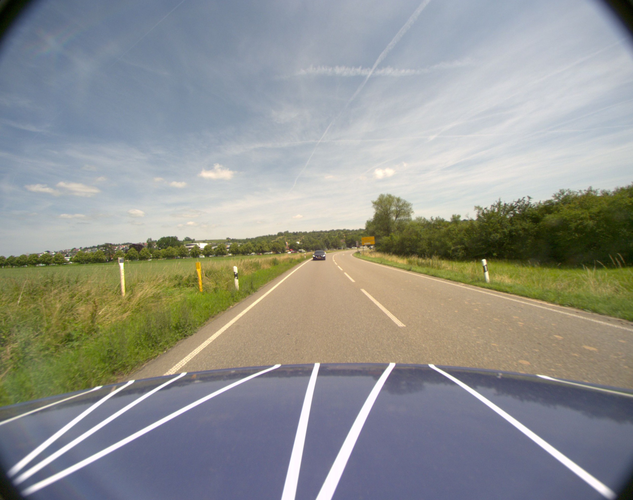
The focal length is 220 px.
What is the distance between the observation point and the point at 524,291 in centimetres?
725

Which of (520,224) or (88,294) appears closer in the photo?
(88,294)

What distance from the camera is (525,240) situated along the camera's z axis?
21.9m

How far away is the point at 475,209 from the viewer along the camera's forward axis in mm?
27669

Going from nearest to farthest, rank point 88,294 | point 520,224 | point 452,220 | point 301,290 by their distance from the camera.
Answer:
point 88,294
point 301,290
point 520,224
point 452,220

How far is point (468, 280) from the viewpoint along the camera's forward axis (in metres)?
9.09

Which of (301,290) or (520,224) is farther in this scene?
(520,224)

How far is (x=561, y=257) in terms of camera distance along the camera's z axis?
754 inches

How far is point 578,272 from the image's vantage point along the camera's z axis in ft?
48.5

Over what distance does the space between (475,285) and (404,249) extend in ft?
114

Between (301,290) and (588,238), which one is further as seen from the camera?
(588,238)

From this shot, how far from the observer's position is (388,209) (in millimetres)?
56083

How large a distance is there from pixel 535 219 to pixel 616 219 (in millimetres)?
6600

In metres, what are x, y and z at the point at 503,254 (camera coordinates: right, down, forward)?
(20.23, 0.18, 24.16)

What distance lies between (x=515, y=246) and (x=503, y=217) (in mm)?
3266

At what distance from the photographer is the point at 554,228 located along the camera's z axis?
19.8 m

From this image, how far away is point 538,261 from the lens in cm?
2031

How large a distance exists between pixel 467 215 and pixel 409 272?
67.4 feet

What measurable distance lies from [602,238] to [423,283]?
1711 centimetres

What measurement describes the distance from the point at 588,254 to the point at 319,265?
21.2 m

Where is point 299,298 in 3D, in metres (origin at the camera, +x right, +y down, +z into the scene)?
(-0.62, 1.59, 7.61)

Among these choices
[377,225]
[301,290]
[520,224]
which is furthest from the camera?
[377,225]

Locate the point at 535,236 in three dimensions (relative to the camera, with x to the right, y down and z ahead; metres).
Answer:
(21.09, -1.54, 21.52)
